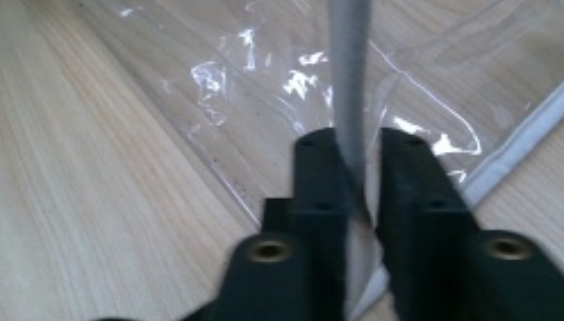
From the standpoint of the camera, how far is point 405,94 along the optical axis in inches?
8.59

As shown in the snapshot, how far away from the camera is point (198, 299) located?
0.586 ft

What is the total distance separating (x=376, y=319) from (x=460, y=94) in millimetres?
107

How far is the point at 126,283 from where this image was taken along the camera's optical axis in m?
0.185

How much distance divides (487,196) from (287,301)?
15.1cm

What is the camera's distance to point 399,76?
0.224m

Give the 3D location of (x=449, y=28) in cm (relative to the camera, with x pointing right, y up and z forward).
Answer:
(8.3, 6.5, 23.6)

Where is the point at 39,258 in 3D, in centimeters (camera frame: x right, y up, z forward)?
(-9.0, -3.6, 19.2)

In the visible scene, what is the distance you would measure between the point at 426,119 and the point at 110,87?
145mm

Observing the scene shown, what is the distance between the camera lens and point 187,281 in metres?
0.182

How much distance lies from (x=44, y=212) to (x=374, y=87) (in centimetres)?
14.7

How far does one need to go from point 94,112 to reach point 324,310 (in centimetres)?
18.1

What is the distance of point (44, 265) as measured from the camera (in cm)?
19.1

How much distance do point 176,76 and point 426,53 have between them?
0.119m

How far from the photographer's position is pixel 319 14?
248 millimetres

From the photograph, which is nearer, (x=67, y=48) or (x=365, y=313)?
(x=365, y=313)

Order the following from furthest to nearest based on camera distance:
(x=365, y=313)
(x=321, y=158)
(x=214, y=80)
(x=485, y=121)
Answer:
1. (x=214, y=80)
2. (x=485, y=121)
3. (x=365, y=313)
4. (x=321, y=158)

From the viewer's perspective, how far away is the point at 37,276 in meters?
0.189

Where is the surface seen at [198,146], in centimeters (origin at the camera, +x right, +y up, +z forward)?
(-3.5, 0.6, 21.3)

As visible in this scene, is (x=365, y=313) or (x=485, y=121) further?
(x=485, y=121)

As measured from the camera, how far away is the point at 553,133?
0.660 feet

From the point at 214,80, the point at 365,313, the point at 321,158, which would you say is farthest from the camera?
the point at 214,80

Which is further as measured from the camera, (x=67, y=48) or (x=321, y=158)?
(x=67, y=48)
